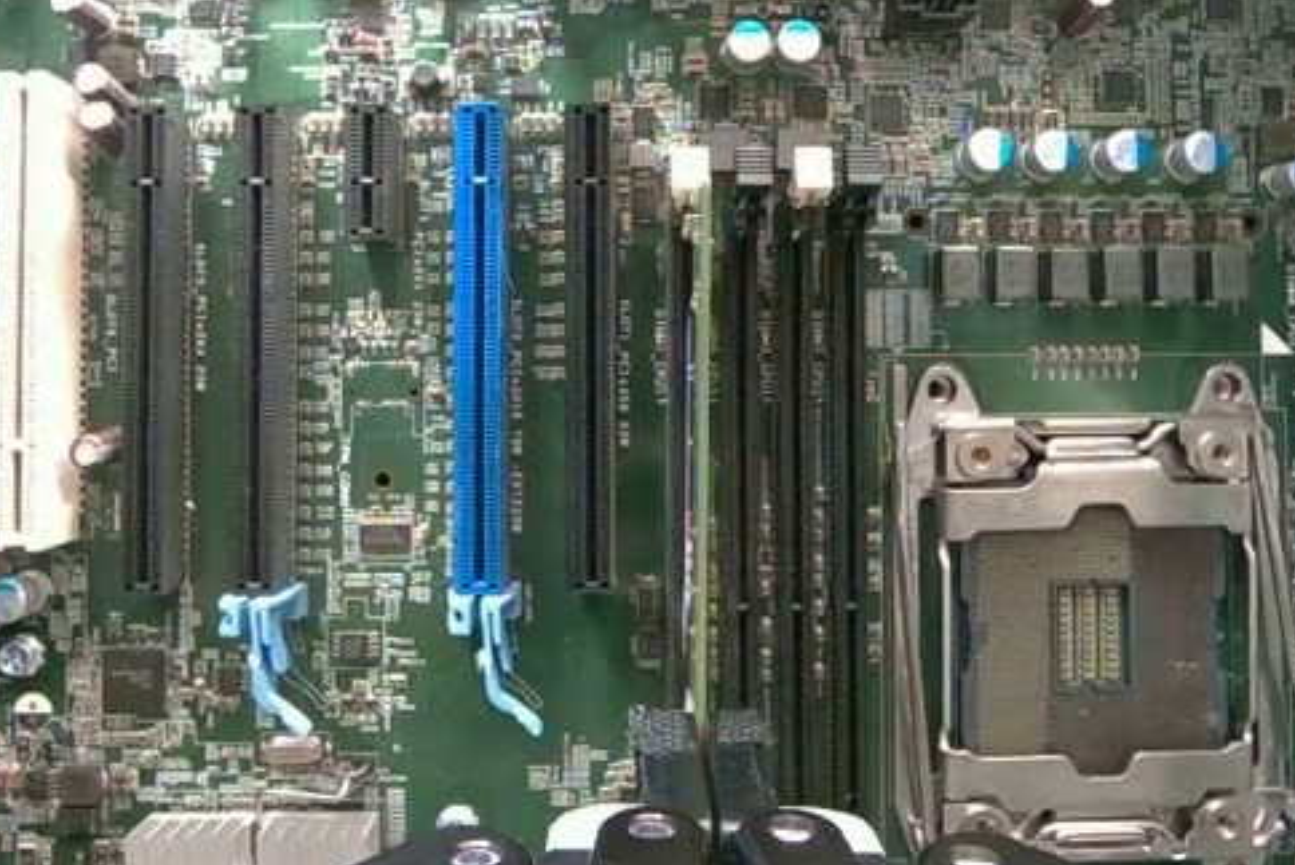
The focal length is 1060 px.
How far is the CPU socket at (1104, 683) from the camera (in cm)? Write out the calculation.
Actual size: about 8.4 cm
Endpoints: (1103, 857), (1107, 415)
Size in pixels = sqrt((1107 - 1103)^2 + (857 - 415)^2) = 442 px
Depth = focal length * actual size / size in pixels = 1060 * 8.4 / 442 = 20.1 cm
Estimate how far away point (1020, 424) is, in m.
0.201
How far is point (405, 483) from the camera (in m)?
0.202
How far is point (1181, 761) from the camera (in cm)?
19.9
